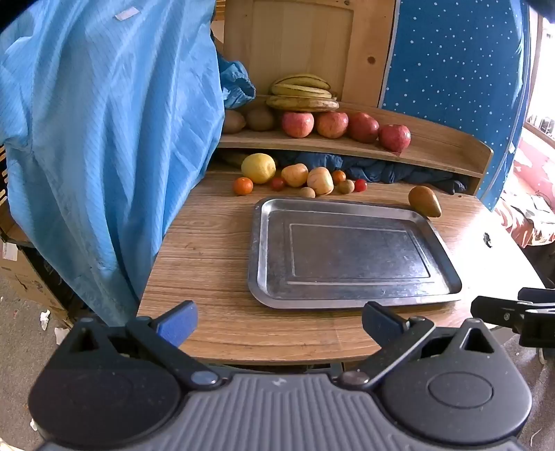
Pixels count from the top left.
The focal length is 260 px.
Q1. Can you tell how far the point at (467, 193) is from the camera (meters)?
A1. Estimated at 0.514 m.

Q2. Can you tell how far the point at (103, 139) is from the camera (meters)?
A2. Estimated at 0.233 m.

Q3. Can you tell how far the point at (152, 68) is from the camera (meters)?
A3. Estimated at 0.250 m.

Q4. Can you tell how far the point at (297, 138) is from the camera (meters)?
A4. Estimated at 0.463 m.

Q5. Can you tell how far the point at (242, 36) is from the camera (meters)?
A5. Estimated at 0.405 m.

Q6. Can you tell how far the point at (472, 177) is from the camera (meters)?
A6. Estimated at 0.497 m.

